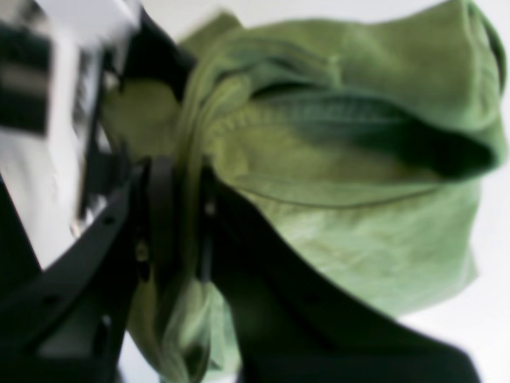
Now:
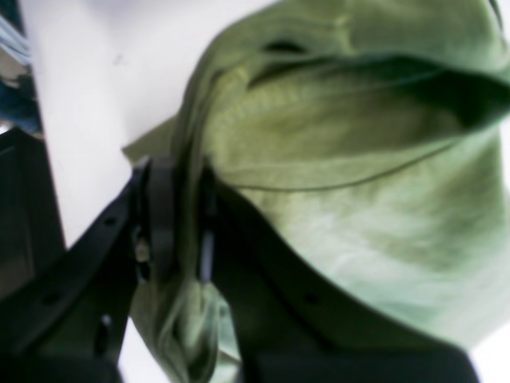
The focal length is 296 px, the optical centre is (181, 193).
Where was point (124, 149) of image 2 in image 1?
hidden
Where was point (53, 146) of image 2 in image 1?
out of view
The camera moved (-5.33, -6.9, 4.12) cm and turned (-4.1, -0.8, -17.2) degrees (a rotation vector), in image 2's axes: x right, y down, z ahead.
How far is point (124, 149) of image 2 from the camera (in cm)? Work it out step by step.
In image 1: hidden, so can't triangulate
Depth by eye ≈ 26.8 cm
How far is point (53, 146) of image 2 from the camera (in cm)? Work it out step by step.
In image 1: out of view, so can't triangulate
Depth by eye ≈ 29.0 cm
